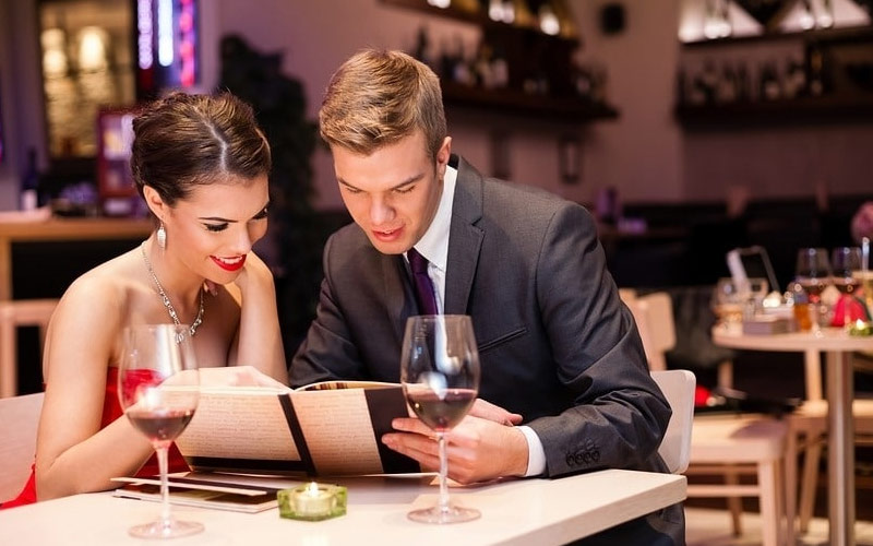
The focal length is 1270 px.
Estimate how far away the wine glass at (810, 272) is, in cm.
439.8
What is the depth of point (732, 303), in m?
4.742
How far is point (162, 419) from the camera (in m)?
1.565
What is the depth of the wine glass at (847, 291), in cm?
442.2
